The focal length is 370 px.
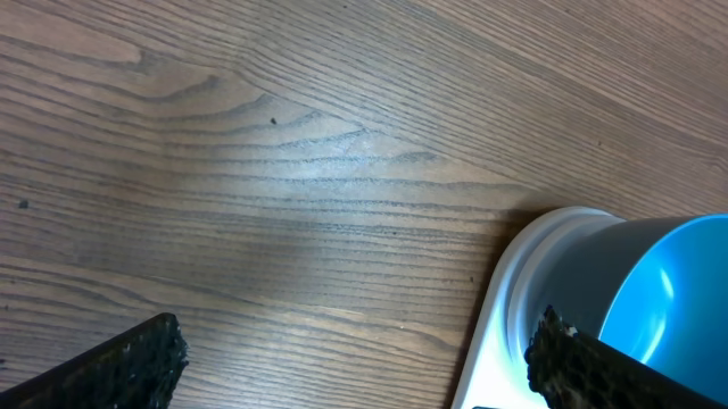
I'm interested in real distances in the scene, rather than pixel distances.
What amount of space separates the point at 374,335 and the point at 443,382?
2.74 inches

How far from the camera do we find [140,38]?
19.6 centimetres

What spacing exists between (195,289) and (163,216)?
0.046 m

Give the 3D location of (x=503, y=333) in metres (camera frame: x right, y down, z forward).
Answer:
(0.096, 0.089, 0.256)

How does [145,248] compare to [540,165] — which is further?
[540,165]

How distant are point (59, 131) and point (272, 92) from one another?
0.362 ft

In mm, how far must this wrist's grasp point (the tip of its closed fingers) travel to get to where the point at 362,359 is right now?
171

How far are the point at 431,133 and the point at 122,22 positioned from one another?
19.0 cm

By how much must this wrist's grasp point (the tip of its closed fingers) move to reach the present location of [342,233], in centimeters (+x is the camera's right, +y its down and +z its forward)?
(-1.3, -1.5, 14.5)

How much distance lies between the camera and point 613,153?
31.0 cm

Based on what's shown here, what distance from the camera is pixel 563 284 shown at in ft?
0.725

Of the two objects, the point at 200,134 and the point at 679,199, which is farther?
the point at 679,199

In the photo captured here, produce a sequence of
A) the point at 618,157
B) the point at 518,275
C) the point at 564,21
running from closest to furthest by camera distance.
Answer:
1. the point at 518,275
2. the point at 564,21
3. the point at 618,157

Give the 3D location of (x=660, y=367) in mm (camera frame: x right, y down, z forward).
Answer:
(219, 120, 271)

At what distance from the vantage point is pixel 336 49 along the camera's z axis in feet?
0.752

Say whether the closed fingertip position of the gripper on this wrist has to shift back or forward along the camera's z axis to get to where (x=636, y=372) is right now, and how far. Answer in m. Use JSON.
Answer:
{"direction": "back", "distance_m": 0.030}

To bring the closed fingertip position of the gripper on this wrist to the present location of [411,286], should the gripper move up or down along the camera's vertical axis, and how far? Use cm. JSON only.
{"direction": "down", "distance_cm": 2.3}

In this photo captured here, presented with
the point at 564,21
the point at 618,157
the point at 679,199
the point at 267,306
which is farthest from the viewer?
the point at 679,199

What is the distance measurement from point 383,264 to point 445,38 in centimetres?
16.0

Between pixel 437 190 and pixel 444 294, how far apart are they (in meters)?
0.076

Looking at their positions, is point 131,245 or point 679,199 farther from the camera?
point 679,199

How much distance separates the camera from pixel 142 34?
7.72 inches

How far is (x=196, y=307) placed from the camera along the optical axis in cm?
21.5

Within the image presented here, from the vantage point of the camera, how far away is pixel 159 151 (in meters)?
0.203

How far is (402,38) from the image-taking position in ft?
0.796

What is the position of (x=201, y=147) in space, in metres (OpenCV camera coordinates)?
(-0.093, -0.033, 0.210)

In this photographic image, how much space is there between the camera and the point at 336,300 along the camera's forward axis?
0.242 m
